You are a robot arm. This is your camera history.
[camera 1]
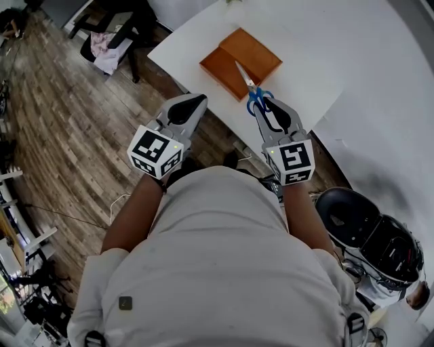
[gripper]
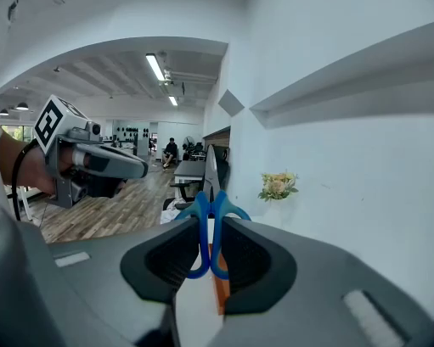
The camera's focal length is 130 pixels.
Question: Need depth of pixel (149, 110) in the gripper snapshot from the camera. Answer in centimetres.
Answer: Looks like 413.6 centimetres.

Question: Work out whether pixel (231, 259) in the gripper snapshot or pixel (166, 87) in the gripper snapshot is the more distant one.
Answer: That would be pixel (166, 87) in the gripper snapshot.

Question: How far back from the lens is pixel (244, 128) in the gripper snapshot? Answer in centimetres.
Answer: Somewhere near 93.3 centimetres.

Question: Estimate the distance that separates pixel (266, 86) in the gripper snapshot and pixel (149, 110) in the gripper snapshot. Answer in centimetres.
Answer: The distance is about 490.2 centimetres.

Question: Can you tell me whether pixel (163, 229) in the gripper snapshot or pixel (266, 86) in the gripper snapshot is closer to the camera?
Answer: Pixel (163, 229) in the gripper snapshot is nearer.

